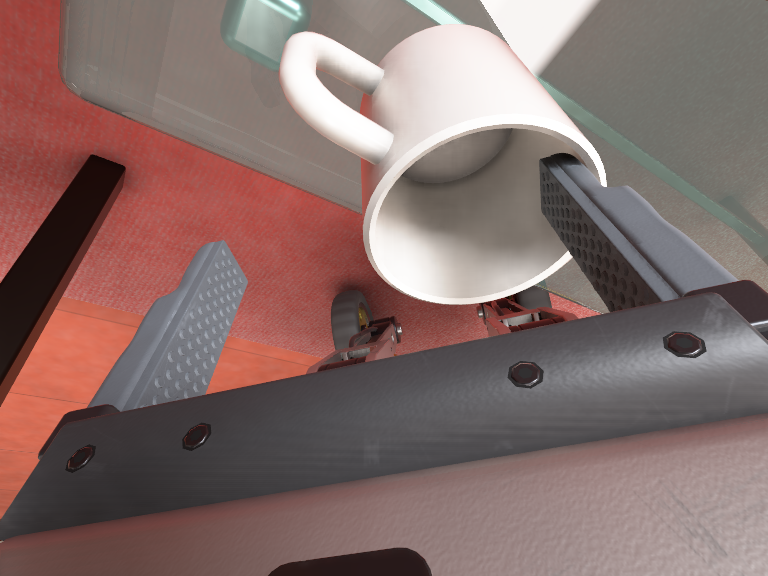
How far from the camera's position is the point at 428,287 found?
0.554ft

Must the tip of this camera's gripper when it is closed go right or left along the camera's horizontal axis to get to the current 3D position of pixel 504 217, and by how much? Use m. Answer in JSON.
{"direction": "right", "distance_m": 0.054}

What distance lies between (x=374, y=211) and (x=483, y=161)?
102 millimetres

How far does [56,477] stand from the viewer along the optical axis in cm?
6.7

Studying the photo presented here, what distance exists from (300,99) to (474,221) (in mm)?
103

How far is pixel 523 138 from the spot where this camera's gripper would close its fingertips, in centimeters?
8.6

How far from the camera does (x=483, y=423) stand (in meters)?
0.06

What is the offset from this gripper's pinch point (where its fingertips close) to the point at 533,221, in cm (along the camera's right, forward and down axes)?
(6.2, 2.3, -0.5)

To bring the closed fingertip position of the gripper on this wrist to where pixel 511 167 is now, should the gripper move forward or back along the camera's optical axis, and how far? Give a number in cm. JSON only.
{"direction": "forward", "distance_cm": 4.4}

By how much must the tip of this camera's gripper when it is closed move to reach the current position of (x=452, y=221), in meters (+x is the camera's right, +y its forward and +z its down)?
(0.033, 0.048, -0.009)

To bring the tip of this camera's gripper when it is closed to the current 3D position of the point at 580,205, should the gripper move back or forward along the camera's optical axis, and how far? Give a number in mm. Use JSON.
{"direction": "back", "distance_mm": 40}

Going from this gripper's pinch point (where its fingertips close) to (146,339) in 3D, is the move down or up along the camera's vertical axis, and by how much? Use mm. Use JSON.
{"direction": "down", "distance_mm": 36}

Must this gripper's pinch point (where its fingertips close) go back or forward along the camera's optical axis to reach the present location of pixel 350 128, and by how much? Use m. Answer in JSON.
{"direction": "back", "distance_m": 0.029}

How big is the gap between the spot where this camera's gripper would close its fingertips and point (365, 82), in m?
0.06

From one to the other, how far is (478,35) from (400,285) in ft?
0.32

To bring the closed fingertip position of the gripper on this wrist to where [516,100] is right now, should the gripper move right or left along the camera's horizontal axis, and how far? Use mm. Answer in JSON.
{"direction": "right", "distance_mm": 38}

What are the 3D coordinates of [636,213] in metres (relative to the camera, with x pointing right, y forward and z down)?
(0.060, 0.101, -0.018)

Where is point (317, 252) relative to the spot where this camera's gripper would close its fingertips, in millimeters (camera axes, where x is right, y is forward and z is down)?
(-131, 693, -48)

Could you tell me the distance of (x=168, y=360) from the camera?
0.11m

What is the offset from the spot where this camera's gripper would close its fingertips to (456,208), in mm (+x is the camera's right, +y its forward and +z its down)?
(36, 53, -16)
